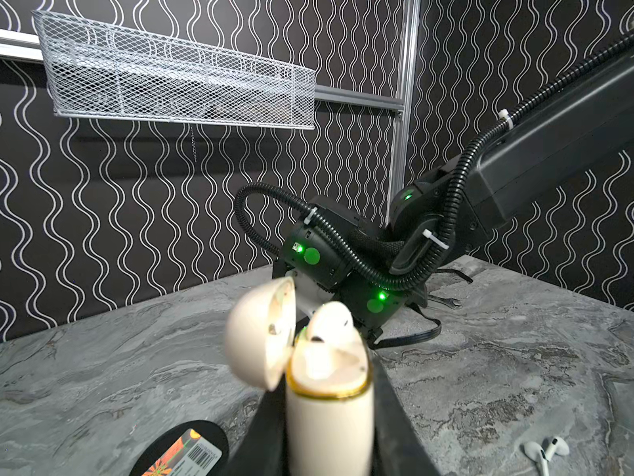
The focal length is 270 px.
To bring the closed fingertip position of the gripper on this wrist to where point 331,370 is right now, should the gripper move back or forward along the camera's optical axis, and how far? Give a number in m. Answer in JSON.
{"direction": "back", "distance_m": 0.029}

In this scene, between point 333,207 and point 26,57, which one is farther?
point 26,57

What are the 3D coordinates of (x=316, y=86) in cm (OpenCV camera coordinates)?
(0.1, -35.8, 65.8)

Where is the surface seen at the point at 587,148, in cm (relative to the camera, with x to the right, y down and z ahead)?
(19.8, -6.1, 17.9)

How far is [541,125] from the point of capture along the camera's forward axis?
0.587 feet

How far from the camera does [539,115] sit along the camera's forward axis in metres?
0.184

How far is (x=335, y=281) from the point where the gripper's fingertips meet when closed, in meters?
0.140

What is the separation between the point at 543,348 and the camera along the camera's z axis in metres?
0.413

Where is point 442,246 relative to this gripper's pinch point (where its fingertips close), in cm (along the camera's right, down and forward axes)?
(8.7, -4.0, 9.5)

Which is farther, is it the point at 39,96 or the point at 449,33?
the point at 449,33

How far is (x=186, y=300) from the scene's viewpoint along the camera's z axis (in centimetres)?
54.3

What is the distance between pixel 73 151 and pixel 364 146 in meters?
0.696

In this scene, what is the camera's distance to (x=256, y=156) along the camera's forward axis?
64.7 cm

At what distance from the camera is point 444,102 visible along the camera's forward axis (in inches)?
30.65

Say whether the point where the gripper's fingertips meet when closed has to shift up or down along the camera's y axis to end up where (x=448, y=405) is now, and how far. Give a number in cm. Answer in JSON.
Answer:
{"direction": "down", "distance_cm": 14.8}

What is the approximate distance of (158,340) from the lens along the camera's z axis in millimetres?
441

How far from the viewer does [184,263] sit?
60.6 cm

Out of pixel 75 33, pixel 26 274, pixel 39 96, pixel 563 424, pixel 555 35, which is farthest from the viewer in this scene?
pixel 555 35

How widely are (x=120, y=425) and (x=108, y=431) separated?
0.40 inches

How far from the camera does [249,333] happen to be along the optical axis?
0.073 metres

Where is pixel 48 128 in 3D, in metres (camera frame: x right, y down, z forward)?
(-0.414, -0.159, 0.432)

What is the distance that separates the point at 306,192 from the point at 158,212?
0.361 metres

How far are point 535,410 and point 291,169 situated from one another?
639 mm

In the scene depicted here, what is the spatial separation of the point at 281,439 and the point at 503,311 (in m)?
0.578

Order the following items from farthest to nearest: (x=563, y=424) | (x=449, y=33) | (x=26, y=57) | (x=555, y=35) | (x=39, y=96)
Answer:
1. (x=449, y=33)
2. (x=555, y=35)
3. (x=39, y=96)
4. (x=26, y=57)
5. (x=563, y=424)

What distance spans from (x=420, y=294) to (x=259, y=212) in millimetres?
520
